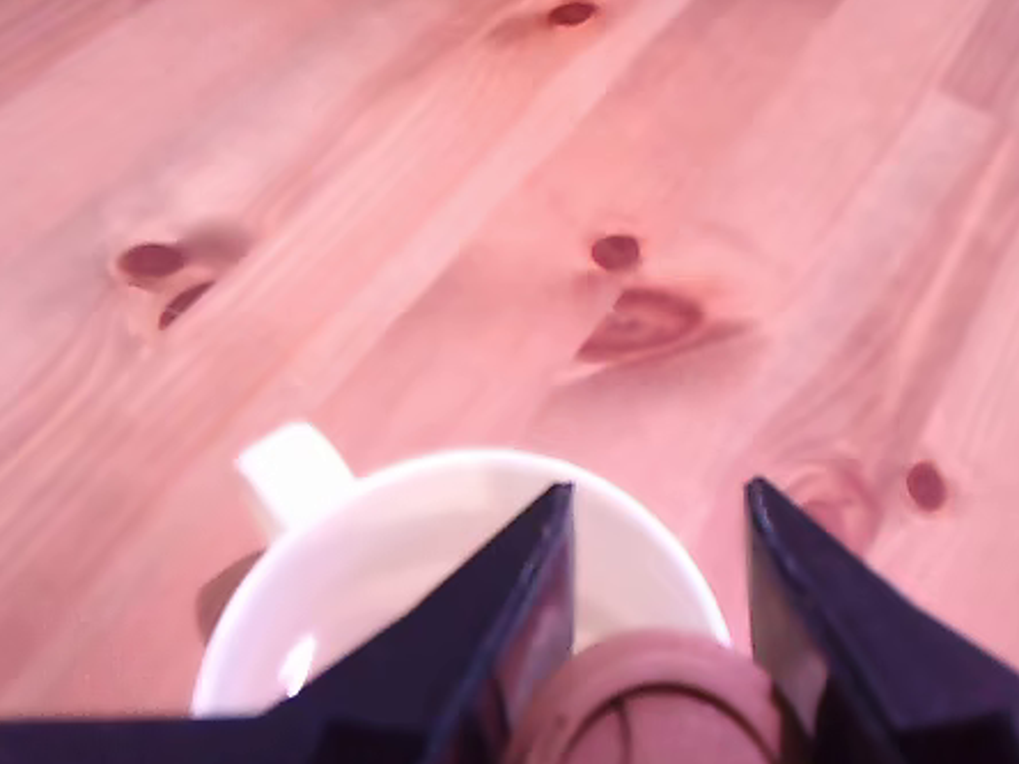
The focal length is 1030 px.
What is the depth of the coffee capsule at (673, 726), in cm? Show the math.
Real size ≈ 2.3 cm
Endpoints: (515, 726), (781, 726)
Size in the image = 781 − 515 = 266 px
Depth = focal length × real size ÷ size in the image = 1030 × 2.3 ÷ 266 = 8.9 cm
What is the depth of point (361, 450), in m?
0.261
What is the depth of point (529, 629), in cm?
9.8
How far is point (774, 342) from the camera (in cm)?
29.8
